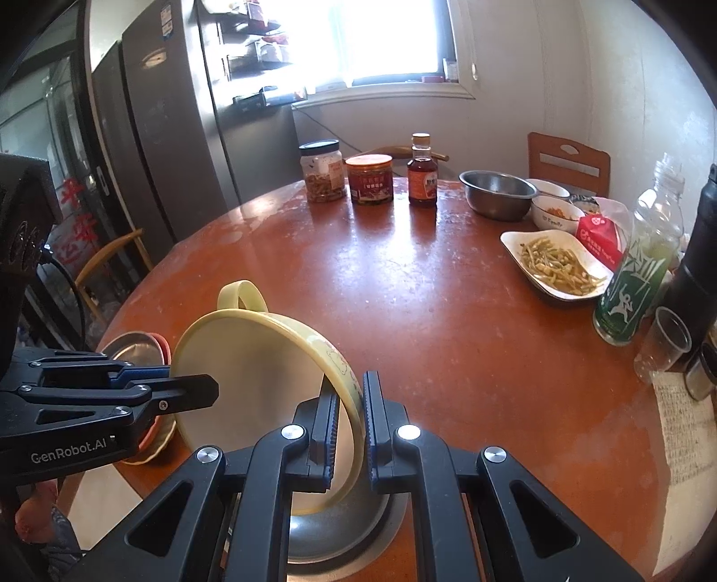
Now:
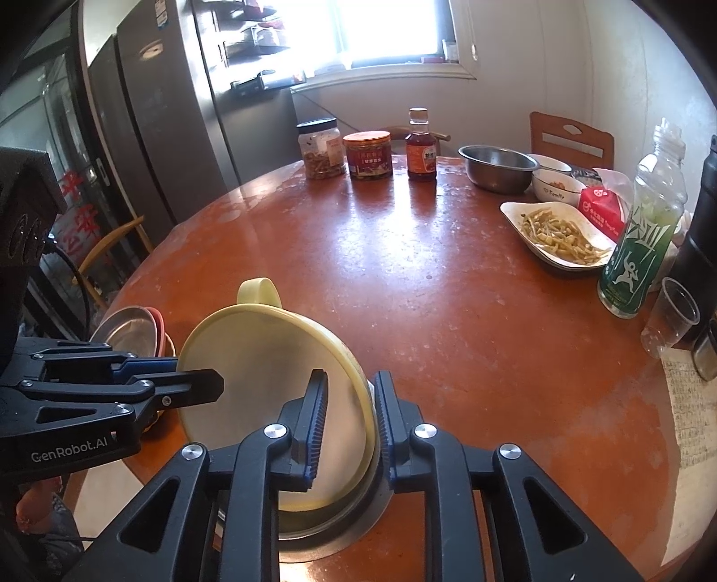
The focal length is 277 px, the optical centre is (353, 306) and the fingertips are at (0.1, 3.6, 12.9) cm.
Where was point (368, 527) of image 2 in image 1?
[379, 552]
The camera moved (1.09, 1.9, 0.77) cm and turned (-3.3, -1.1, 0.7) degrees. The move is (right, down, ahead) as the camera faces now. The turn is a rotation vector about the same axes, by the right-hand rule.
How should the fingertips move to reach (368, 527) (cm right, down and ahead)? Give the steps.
In image 1: (379, 552)
Lens distortion: too large to triangulate
Depth ~ 11.1 cm
Right of the camera ~ 0.8 cm
Down from the camera ~ 11.6 cm
From the fingertips = (right, down, depth) - fingertips = (0.8, 11.6, 11.1) - (0.1, 3.6, 12.9) = (0.7, 8.0, -1.8) cm
Between the fingers? no
